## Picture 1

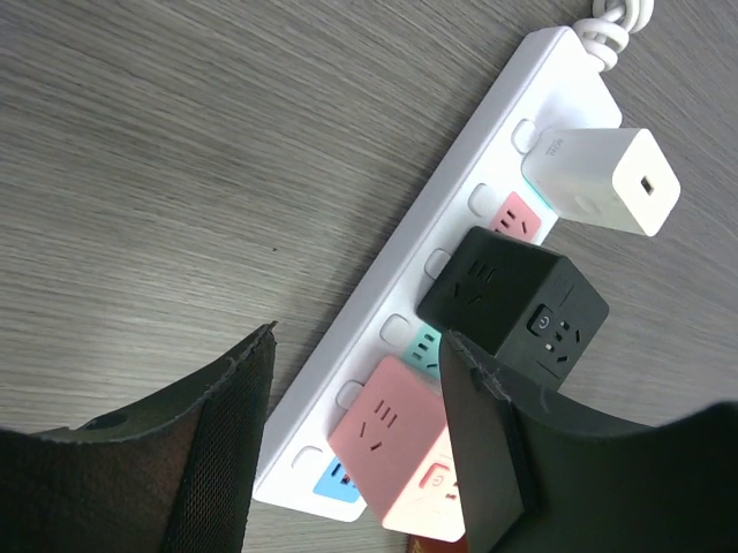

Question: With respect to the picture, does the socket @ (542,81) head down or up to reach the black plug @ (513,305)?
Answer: Down.

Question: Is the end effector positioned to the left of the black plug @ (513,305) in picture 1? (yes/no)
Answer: Yes.

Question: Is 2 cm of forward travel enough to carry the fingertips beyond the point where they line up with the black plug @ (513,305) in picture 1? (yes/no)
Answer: No.

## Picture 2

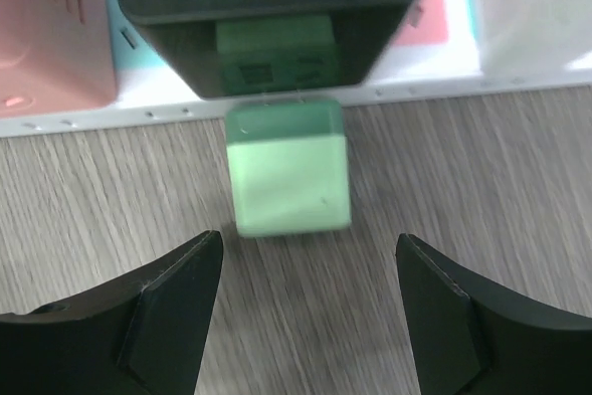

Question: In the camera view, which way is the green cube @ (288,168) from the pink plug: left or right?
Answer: Right.

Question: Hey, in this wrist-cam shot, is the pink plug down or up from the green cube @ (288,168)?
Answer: Up.

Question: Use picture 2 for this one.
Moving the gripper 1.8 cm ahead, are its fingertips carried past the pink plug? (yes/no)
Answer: Yes.

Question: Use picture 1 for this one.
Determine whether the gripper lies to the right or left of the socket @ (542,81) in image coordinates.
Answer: Left.

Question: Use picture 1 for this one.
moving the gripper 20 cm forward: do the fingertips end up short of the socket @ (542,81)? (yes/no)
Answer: No.

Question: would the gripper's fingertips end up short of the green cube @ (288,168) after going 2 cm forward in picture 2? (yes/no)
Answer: No.

